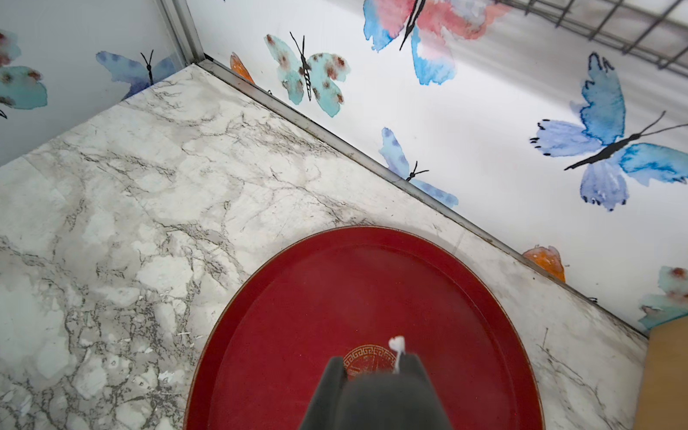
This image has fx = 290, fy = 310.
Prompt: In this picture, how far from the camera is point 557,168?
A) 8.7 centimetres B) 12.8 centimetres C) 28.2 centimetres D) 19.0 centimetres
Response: C) 28.2 centimetres

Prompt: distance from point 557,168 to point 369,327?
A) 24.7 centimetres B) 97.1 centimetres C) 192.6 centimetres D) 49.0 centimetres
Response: A) 24.7 centimetres

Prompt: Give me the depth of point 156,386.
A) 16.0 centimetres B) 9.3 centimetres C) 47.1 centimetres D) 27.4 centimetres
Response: D) 27.4 centimetres

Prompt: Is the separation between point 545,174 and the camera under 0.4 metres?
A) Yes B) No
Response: A) Yes

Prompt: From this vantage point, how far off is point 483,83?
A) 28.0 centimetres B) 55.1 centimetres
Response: A) 28.0 centimetres

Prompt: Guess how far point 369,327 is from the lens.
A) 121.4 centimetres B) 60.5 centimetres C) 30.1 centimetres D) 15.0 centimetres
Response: C) 30.1 centimetres

